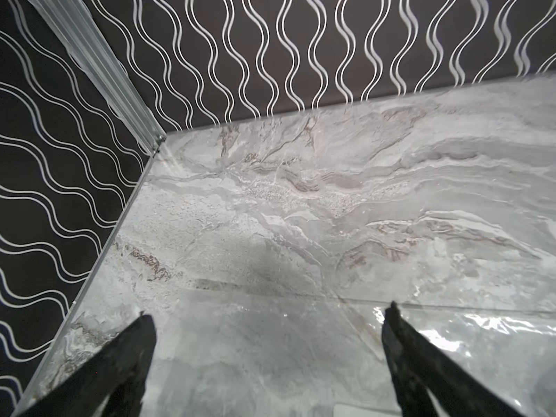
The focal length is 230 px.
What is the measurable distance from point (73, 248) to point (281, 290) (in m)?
0.297

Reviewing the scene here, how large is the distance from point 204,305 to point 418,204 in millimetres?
233

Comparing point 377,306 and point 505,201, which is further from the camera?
point 505,201

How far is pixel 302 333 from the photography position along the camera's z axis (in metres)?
0.198

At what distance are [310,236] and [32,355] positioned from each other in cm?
33.7

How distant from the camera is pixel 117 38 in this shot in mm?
335

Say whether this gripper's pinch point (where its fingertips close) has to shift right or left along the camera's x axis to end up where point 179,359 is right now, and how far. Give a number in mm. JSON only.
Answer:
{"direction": "left", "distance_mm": 80}

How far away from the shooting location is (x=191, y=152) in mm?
371

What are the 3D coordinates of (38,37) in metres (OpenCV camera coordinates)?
(-0.310, -0.206, 0.277)

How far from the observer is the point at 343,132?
1.071 ft

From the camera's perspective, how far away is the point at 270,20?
0.318 meters

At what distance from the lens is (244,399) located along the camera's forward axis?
18.1 centimetres

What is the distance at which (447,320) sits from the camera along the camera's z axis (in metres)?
0.185

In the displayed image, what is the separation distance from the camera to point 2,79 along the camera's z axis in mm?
241

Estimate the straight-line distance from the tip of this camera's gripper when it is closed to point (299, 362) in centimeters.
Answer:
11.4

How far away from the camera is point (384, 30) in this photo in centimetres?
32.2

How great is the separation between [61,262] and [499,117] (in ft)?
1.887

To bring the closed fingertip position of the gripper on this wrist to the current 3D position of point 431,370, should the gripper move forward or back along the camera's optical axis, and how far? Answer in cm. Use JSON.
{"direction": "back", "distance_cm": 2.5}

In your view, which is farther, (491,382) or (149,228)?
(149,228)

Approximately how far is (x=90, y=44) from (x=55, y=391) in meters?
0.442

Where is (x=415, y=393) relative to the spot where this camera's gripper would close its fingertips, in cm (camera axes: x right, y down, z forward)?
(4.7, 0.8, -1.9)

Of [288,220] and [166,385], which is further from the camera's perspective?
[288,220]

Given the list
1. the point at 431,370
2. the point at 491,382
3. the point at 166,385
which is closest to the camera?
the point at 431,370

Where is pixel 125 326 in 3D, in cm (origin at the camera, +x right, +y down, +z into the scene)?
(-14.9, 10.7, 22.8)

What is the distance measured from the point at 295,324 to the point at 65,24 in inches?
18.15

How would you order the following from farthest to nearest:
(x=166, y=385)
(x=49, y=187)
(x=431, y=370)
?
(x=49, y=187), (x=166, y=385), (x=431, y=370)

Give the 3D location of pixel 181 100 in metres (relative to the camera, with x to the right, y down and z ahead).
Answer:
(-0.175, -0.184, 0.409)
